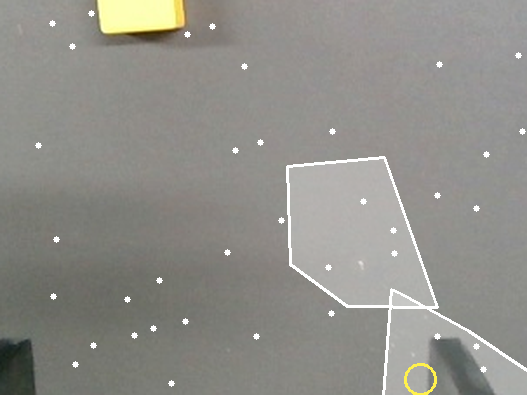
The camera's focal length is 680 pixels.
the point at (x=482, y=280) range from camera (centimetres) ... 53
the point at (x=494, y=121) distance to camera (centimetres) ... 50
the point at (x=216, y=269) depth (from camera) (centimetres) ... 53
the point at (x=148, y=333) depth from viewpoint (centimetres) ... 54
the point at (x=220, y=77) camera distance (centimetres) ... 49
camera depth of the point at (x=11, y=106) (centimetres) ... 50
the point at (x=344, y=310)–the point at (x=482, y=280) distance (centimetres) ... 11
